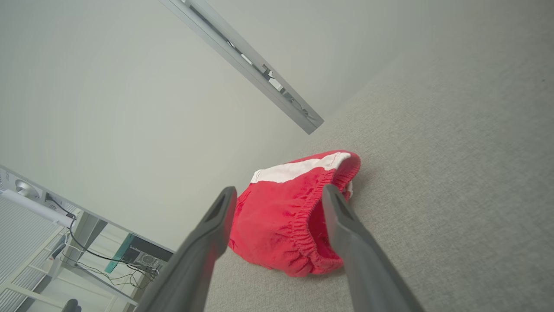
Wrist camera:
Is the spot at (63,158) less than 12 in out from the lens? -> no
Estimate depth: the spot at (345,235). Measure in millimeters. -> 78 mm from the camera.
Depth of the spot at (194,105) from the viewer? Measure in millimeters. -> 679 mm or so.
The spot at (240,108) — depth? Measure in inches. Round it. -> Around 27 in.
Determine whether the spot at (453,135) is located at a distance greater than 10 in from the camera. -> no
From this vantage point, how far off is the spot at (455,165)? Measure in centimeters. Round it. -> It's 16 cm away.
